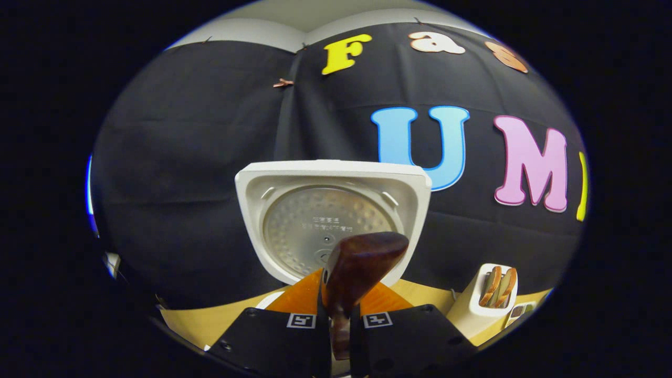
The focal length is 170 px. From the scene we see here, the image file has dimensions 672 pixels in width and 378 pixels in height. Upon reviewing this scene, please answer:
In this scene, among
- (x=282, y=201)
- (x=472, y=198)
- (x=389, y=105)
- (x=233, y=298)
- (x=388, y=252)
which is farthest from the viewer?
(x=233, y=298)

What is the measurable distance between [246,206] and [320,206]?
9.5 centimetres

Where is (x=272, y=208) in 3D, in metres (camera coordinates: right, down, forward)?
(-0.081, 0.021, 0.201)

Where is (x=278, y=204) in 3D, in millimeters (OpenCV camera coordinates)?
(-71, 15, 199)

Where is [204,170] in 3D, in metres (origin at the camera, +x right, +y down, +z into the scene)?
(-0.678, -0.136, 0.661)

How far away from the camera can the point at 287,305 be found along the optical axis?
0.076 metres

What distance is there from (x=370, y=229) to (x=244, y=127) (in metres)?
0.875

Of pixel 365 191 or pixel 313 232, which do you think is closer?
pixel 365 191

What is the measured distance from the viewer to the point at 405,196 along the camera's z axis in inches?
6.84

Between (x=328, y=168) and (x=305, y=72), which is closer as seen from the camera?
(x=328, y=168)

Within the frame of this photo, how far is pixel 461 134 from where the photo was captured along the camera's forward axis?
373 mm

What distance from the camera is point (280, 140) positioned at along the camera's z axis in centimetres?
74.2

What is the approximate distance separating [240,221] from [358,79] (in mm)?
1014

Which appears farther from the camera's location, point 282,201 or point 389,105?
point 389,105

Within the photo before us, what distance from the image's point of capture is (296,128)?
0.721 meters

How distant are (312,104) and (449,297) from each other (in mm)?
979

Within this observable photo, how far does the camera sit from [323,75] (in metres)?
0.590

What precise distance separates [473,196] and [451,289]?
0.355 metres

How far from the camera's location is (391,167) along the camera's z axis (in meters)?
0.171

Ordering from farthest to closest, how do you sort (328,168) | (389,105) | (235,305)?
(389,105) → (235,305) → (328,168)

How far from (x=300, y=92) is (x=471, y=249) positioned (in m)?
1.029

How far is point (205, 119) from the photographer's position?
1.900 feet

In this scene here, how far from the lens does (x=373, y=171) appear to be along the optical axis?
159 mm
